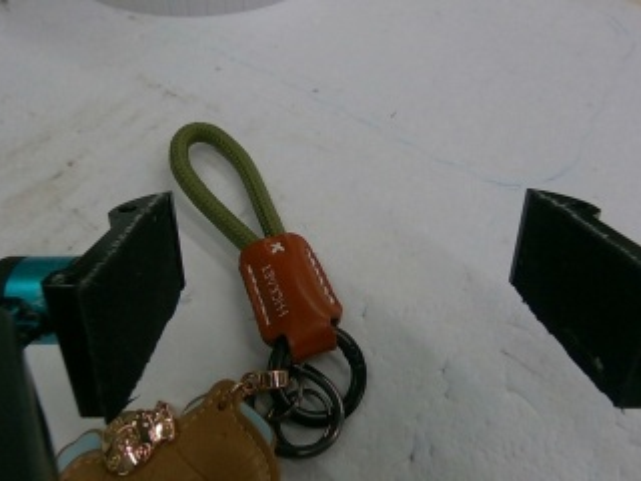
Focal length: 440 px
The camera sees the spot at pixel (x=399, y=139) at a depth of 18.5 centimetres.
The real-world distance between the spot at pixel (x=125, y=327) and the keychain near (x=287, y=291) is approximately 5.1 centimetres.
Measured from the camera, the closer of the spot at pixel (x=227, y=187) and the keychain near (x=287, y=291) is the keychain near (x=287, y=291).
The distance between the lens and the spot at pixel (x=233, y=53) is 21.5 centimetres.
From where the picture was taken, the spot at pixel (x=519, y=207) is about 16.6 centimetres away.
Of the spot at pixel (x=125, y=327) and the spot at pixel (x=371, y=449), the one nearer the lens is the spot at pixel (x=125, y=327).
